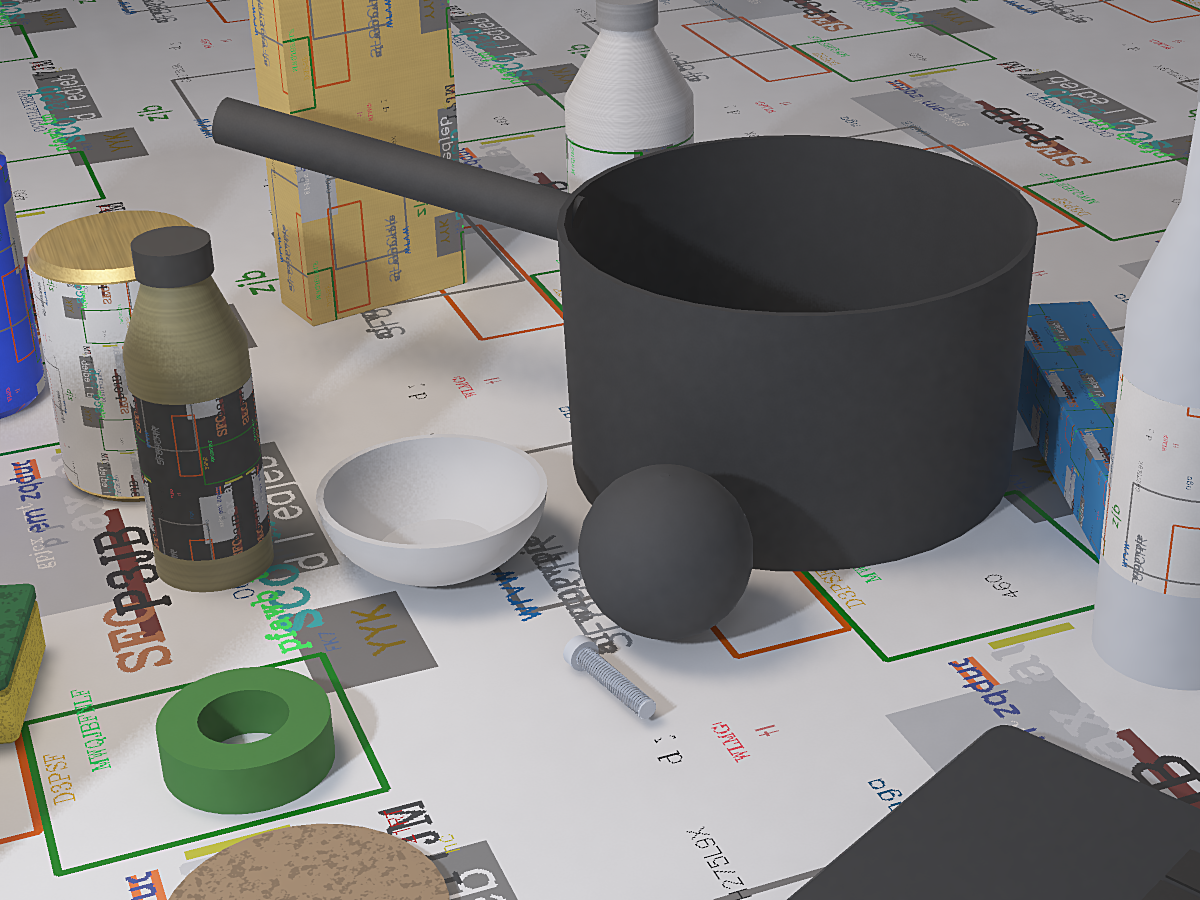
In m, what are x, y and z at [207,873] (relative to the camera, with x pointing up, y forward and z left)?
(-0.138, 0.649, 0.128)

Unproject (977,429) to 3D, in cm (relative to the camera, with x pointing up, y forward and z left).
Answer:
(0.8, 80.8, -15.3)

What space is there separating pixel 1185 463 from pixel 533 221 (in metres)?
0.309

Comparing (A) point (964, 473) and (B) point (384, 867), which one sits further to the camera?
(A) point (964, 473)

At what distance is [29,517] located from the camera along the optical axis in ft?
2.834

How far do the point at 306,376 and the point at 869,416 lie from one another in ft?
1.054

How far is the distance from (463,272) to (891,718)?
435 mm

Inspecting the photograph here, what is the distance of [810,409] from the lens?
77.1cm

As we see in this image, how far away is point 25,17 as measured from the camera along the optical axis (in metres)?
1.541

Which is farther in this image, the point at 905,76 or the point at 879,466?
the point at 905,76

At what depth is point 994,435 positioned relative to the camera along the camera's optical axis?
821 mm

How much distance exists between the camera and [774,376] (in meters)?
0.765

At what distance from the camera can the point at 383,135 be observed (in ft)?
3.302

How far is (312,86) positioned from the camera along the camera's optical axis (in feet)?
3.194

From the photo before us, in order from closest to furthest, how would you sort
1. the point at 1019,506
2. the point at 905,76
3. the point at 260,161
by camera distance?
the point at 1019,506 < the point at 260,161 < the point at 905,76

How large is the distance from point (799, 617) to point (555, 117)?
23.82 inches

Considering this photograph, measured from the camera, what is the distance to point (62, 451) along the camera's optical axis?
879mm

